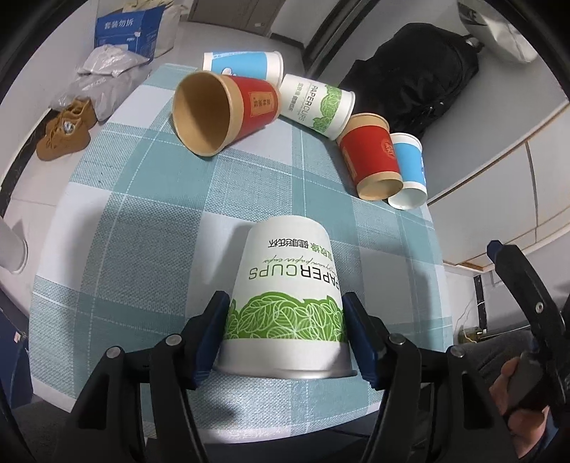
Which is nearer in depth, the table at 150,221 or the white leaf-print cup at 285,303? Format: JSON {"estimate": "white leaf-print cup"}
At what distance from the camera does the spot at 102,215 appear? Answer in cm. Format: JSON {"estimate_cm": 11}
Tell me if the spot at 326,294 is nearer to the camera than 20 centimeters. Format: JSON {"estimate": true}
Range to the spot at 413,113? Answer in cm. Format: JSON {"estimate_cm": 34}
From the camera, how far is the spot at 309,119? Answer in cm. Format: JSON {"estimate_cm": 21}
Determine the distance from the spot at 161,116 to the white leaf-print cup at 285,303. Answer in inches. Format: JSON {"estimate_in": 8}
